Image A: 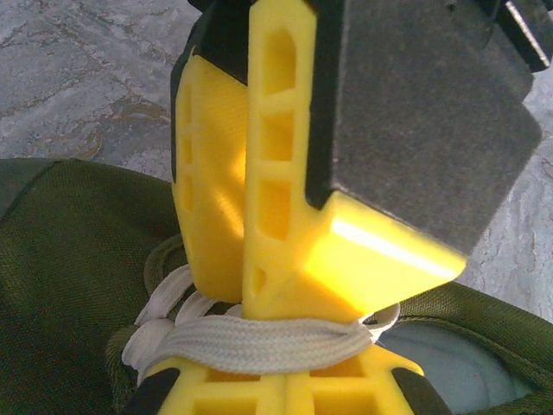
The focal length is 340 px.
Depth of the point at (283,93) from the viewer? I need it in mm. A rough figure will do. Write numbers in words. fifty-two millimetres
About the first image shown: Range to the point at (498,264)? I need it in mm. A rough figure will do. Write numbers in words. one hundred ninety-one millimetres
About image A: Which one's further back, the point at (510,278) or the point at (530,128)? the point at (510,278)
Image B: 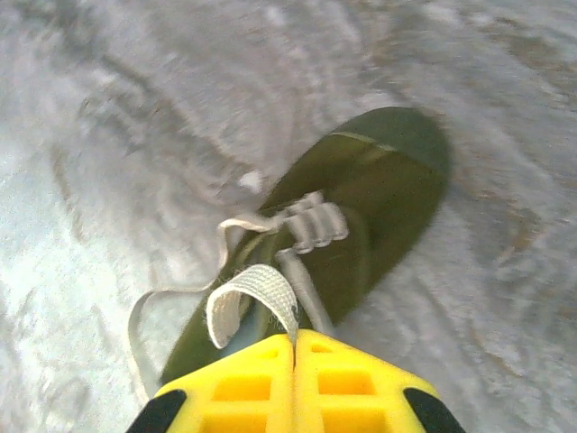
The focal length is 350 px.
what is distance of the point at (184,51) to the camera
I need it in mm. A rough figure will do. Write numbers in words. three hundred sixty-two millimetres
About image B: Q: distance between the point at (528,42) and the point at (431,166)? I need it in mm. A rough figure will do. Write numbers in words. one hundred fifty-four millimetres
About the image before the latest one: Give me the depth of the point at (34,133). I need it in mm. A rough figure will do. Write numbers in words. one hundred eighty-four millimetres
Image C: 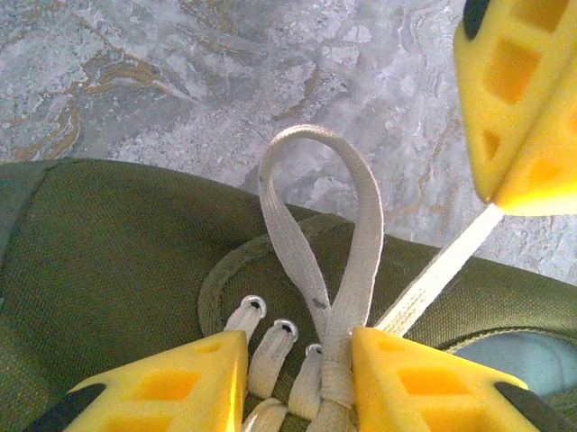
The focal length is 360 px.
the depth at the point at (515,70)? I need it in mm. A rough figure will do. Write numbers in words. sixty-nine millimetres
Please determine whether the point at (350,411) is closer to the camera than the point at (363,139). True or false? true
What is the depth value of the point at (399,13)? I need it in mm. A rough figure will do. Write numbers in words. one hundred ninety-nine millimetres
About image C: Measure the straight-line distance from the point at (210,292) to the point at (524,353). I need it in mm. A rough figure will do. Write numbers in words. one hundred two millimetres
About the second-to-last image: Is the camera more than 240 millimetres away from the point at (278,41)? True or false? true
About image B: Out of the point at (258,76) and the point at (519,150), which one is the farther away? the point at (258,76)
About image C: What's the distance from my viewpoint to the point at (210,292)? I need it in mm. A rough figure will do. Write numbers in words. one hundred one millimetres
